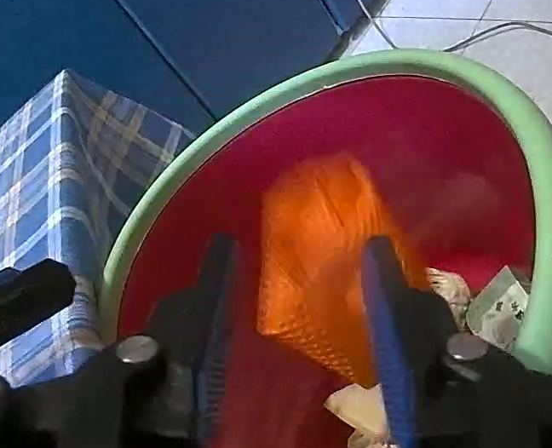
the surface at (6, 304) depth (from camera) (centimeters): 15.5
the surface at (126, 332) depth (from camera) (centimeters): 28.0
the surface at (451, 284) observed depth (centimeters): 39.0
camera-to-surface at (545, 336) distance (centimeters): 13.6
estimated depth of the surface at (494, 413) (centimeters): 7.0
